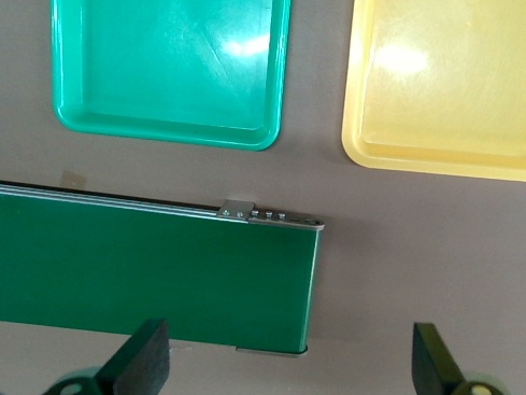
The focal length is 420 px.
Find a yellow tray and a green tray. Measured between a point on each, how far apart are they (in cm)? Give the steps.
Yellow tray: at (478, 14), depth: about 46.3 cm
Green tray: at (172, 11), depth: about 46.1 cm
Offset in the image plane: about 34.1 cm
Depth offset = 46.3 - 46.1 = 0.2 cm
Distance = sqrt(offset in the image plane^2 + depth offset^2) = sqrt(34.1^2 + 0.2^2) = 34.1 cm
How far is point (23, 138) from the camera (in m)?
0.491
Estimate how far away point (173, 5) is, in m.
0.460
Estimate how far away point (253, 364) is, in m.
0.559
